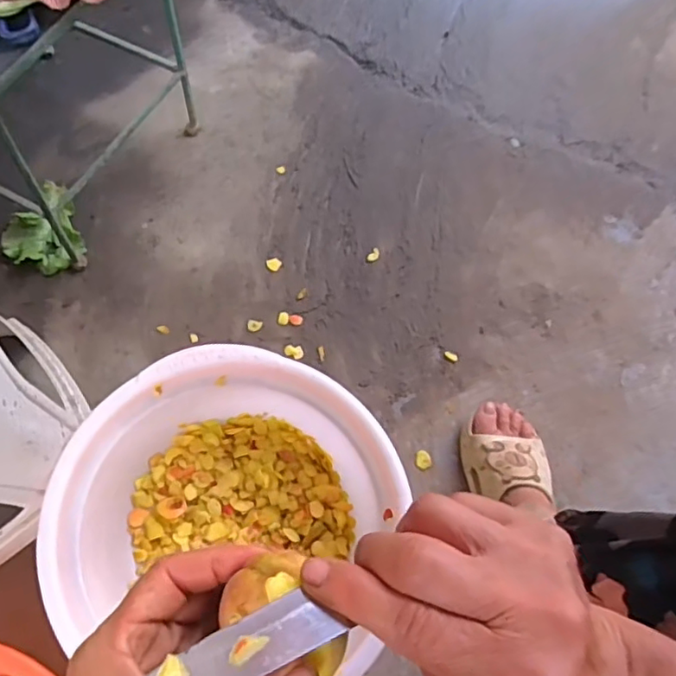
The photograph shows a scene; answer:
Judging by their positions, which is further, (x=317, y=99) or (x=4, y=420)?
(x=317, y=99)

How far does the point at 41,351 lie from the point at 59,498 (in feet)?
0.642

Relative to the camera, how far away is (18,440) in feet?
1.696

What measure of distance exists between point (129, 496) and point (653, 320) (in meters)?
0.768

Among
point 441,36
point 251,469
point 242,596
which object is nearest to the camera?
point 242,596

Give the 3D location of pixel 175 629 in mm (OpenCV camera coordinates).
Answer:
(-74, 133, 257)

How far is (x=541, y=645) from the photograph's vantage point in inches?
7.67

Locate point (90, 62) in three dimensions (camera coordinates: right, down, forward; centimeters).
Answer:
(-40.2, -44.4, 95.7)

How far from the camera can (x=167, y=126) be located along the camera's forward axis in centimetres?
91.5

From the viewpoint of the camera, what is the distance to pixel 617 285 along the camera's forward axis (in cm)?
90.2

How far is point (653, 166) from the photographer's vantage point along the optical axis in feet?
3.281

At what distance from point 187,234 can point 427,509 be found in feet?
2.320

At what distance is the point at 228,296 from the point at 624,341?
57.1 cm

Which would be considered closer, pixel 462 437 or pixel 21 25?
pixel 21 25

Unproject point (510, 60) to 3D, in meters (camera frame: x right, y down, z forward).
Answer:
(0.290, -0.468, 1.054)

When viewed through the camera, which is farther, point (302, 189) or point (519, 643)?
point (302, 189)

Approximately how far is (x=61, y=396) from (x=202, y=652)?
51.7 cm

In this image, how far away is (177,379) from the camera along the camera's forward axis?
25.53 inches

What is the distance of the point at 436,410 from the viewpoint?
31.39 inches

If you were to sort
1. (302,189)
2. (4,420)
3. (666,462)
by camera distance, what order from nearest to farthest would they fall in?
(4,420)
(666,462)
(302,189)

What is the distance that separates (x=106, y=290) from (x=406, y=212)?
45.6cm

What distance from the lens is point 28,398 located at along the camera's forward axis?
1.772 ft

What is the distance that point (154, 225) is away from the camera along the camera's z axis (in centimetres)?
85.3
